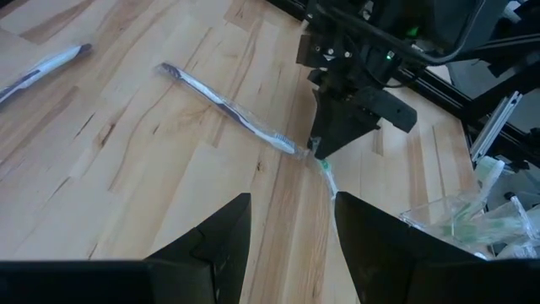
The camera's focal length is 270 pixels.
Along the viewing direction, how far away is pixel (197, 187)? 274 mm
What distance separates pixel (284, 17) from the camera? 482 mm
pixel (335, 14) or pixel (452, 110) nearer to camera pixel (335, 14)
Estimate the distance between the camera and pixel (272, 113). 364 mm
Depth to pixel (109, 127), please. 263 mm
Give me the depth of pixel (175, 236). 245 mm
How far apart, point to point, are pixel (197, 187) and pixel (335, 14)? 205 mm
